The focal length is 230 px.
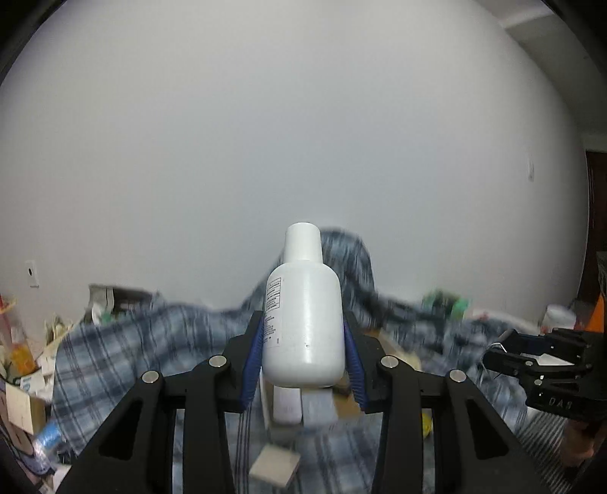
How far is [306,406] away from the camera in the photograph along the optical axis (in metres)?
0.274

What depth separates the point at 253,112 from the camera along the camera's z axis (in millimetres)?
441

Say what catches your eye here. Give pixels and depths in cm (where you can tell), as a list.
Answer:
- small pale block (273,464)
- white bottle (303,323): 9.9 cm
- bare white wall (303,133): 47.4 cm
- blue checked cloth (125,342): 28.2 cm

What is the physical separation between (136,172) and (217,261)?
29.3 cm

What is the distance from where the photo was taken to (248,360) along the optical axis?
8.0 centimetres

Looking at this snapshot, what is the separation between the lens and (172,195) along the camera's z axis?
0.446 meters

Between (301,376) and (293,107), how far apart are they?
53.3 centimetres

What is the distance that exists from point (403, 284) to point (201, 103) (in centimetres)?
69.5

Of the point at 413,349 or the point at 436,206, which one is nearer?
the point at 413,349

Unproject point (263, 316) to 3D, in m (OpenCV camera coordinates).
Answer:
(-0.020, 0.030, 0.114)

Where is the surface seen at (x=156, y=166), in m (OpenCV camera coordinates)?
(-0.328, -0.202, 0.422)

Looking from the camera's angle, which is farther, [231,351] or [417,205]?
[417,205]

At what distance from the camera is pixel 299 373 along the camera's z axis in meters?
0.087

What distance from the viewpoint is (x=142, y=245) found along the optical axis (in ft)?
1.478

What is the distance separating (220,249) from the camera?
497mm

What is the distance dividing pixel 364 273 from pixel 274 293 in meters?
0.341

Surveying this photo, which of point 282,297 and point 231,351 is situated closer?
point 231,351

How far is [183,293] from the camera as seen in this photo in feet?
1.633
